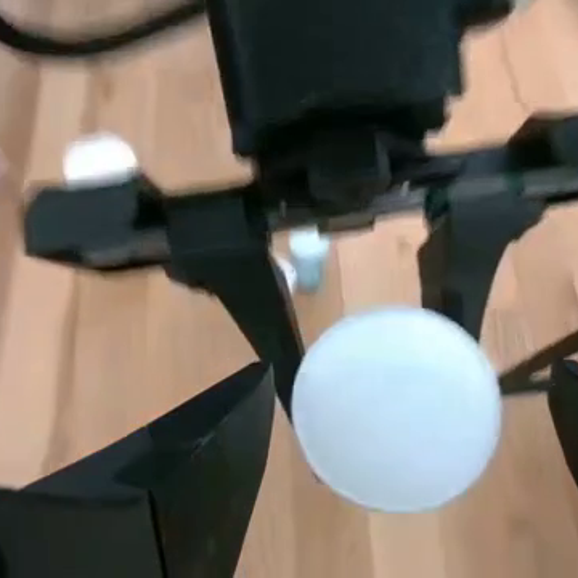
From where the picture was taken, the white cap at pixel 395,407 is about 12.0 cm away.
